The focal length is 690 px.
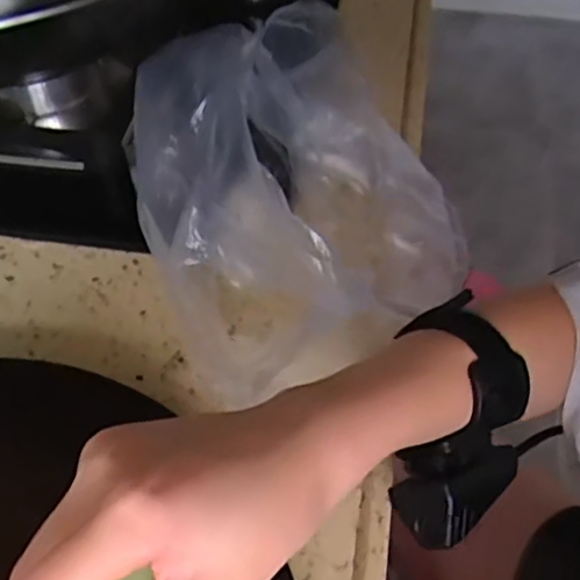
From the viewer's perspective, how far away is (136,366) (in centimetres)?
41.3

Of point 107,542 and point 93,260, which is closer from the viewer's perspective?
point 107,542

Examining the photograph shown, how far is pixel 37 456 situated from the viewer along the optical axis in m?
0.331

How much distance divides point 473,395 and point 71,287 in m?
0.275

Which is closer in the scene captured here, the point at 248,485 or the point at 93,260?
the point at 248,485

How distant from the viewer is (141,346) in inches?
16.52

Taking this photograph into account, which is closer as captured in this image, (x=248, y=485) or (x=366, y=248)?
(x=248, y=485)

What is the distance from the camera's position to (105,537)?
0.589 feet

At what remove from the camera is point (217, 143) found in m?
0.318

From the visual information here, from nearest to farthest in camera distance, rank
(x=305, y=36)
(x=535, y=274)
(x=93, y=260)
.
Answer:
(x=305, y=36)
(x=93, y=260)
(x=535, y=274)

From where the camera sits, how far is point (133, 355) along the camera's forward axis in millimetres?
416

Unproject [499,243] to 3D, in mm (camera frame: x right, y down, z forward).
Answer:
(454, -102, 1518)

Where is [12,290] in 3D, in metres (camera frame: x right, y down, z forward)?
(-0.186, 0.000, 0.452)

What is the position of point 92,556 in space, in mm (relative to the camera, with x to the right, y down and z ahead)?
(-52, 69, 178)

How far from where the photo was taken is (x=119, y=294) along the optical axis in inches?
17.55

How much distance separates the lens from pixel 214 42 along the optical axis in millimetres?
386

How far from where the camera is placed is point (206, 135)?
1.061 feet

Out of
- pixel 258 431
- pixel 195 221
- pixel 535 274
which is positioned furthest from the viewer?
pixel 535 274

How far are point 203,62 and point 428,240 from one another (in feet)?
0.535

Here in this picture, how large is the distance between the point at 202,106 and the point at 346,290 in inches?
4.49

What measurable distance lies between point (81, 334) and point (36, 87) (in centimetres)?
23.5

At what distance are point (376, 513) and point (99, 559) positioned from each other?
200 mm

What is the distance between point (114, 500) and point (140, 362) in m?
0.236
